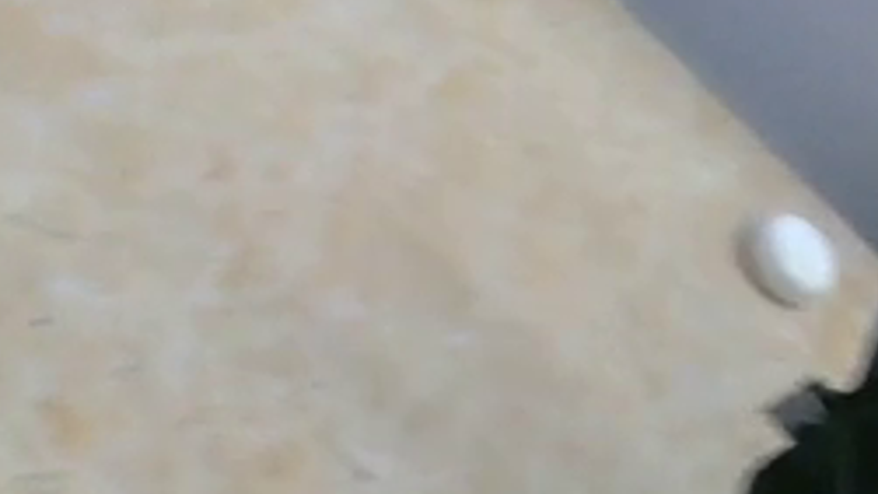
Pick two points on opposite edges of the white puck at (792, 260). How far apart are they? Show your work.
Actual size ≈ 4.8 cm
Endpoints: (756, 224), (823, 291)
Size in pixels = sqrt((823 - 756)^2 + (291 - 224)^2) = 95 px
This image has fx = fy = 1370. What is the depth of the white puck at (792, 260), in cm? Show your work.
Depth = focal length * actual size / size in pixels = 1370 * 4.8 / 95 = 69.2 cm
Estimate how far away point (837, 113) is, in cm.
76.6
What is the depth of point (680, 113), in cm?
71.7
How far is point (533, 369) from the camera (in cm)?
58.8
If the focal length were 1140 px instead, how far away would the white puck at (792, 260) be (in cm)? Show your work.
Depth = focal length * actual size / size in pixels = 1140 * 4.8 / 95 = 57.6 cm
